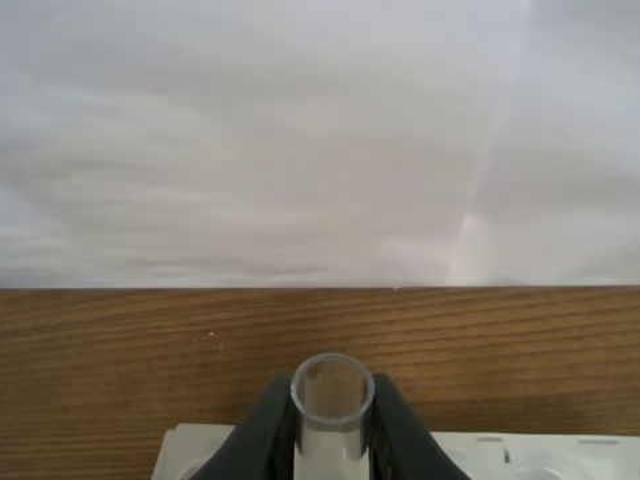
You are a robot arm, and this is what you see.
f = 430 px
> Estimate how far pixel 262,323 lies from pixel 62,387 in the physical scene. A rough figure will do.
11 cm.
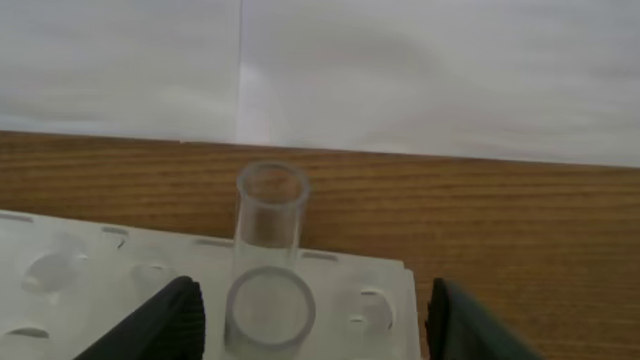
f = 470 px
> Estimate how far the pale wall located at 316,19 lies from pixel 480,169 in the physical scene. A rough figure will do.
16 cm.
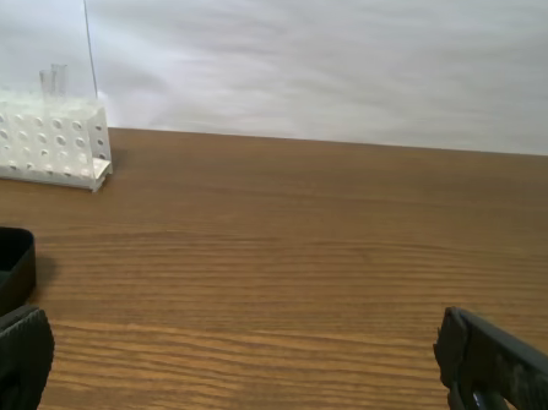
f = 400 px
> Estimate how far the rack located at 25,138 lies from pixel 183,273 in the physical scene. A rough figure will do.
24 cm.
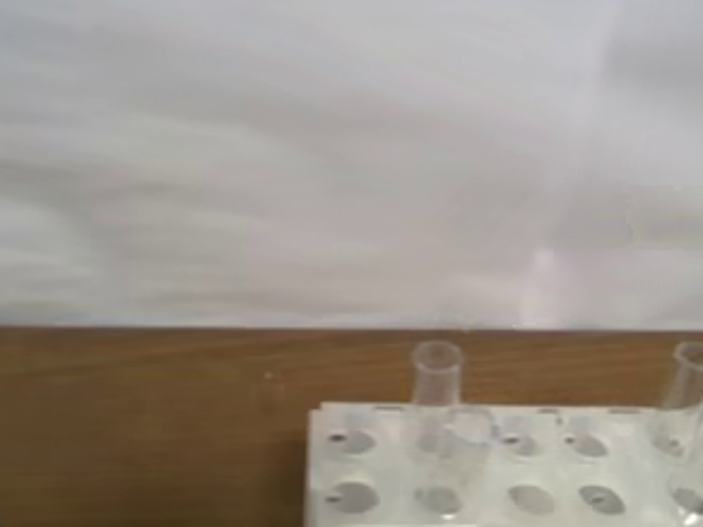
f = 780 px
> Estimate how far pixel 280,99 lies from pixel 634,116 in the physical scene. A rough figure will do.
17 cm.
